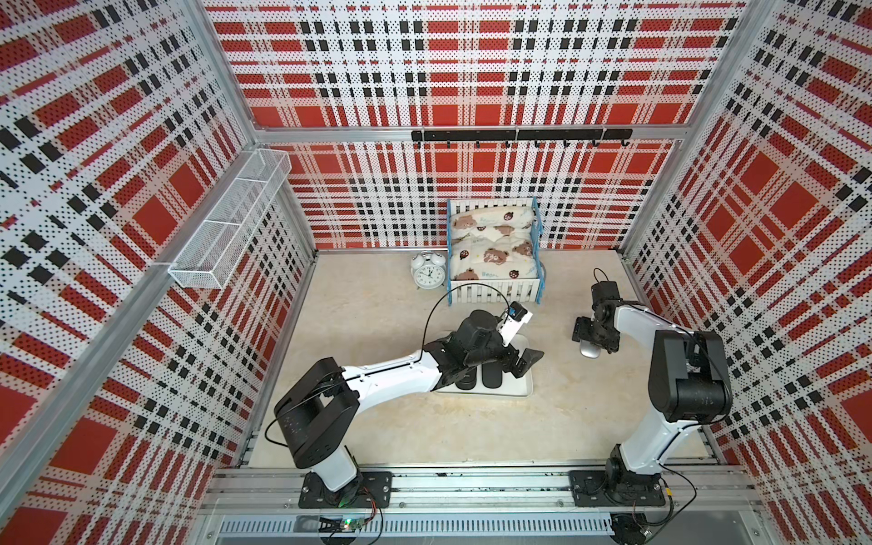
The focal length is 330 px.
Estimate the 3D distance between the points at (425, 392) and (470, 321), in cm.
15.1
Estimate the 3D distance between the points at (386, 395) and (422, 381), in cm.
7.1
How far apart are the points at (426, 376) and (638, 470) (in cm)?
44.3
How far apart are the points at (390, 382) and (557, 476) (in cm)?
51.6
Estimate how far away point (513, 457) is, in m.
0.802
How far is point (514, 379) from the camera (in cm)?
91.4
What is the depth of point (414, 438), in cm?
82.8
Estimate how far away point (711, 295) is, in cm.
87.0
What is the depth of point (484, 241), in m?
1.140
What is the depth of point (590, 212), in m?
1.164
